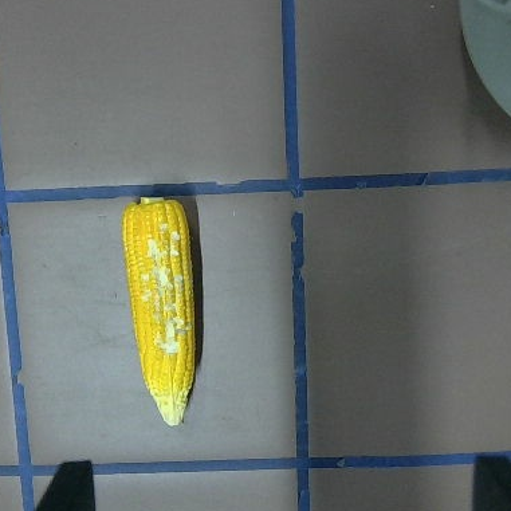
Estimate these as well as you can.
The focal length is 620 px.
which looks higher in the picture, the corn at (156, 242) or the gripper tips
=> In the picture, the corn at (156, 242) appears higher than the gripper tips.
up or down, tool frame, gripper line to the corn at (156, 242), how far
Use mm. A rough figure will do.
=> Roughly 30 millimeters up.
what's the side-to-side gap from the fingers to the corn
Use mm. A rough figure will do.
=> It comes to 69 millimeters to the left.
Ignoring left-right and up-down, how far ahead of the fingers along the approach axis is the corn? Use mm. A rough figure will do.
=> Around 299 millimeters forward.
